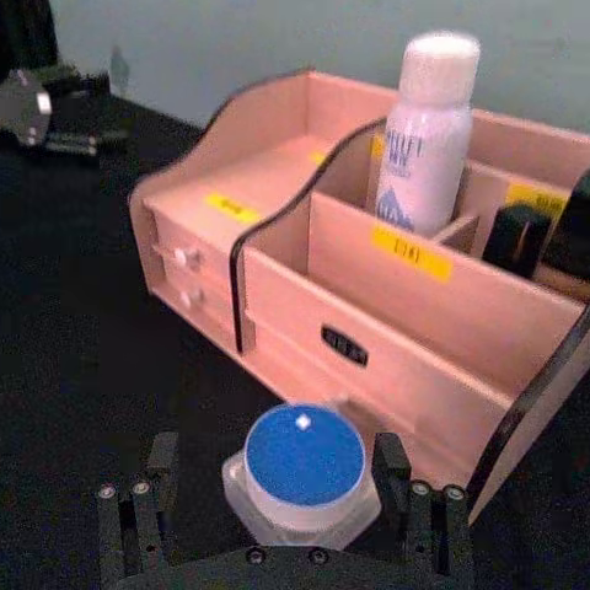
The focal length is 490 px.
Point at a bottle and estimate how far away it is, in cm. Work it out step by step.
Position in the image: (430, 122)
Opposite edges: (386, 124), (468, 139)
Size in the image = √((468 - 386)² + (139 - 124)²) = 83 px
True size ≈ 4.2 cm
Depth = focal length × true size / size in the image = 490 × 4.2 / 83 = 24.8 cm
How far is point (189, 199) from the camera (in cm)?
34.5
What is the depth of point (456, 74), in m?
0.23
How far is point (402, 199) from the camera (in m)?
0.27
